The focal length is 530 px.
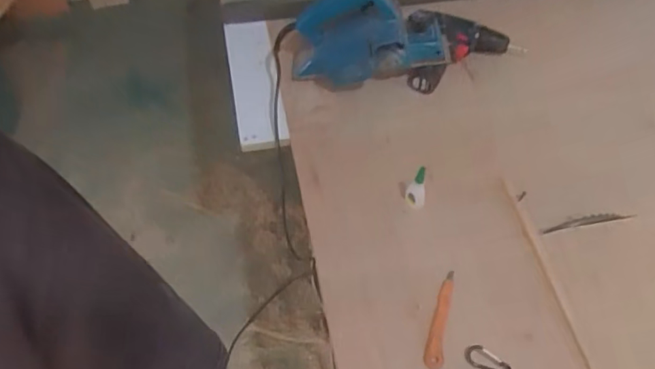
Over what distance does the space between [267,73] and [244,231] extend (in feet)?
2.766

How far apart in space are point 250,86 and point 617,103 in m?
0.679

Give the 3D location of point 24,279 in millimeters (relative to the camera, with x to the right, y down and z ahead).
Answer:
(-116, 36, 203)

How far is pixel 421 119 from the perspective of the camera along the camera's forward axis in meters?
0.891

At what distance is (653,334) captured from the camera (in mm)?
707

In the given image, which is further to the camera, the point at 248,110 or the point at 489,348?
the point at 248,110

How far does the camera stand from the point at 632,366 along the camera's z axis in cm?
68.5

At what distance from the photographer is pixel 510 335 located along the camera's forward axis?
696 millimetres

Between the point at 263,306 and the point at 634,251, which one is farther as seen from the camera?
the point at 263,306

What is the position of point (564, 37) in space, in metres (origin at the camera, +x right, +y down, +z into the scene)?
(0.465, -0.289, 1.032)

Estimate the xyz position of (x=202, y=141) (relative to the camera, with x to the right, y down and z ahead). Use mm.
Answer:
(-467, -161, 1990)

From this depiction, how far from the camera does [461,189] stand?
2.719ft

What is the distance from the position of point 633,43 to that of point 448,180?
510 millimetres

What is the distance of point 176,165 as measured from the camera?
6.426ft

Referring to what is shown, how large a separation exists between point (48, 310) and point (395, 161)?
0.687m

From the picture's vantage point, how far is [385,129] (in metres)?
0.878

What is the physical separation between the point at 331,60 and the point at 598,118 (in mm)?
496

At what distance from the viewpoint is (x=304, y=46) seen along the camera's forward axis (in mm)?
947

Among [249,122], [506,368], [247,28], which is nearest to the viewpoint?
[506,368]

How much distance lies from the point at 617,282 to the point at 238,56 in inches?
29.85

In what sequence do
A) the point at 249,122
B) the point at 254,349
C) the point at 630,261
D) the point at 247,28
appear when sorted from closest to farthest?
the point at 630,261 → the point at 249,122 → the point at 247,28 → the point at 254,349

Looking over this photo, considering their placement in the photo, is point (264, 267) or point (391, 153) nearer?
point (391, 153)

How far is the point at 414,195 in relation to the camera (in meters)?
0.798
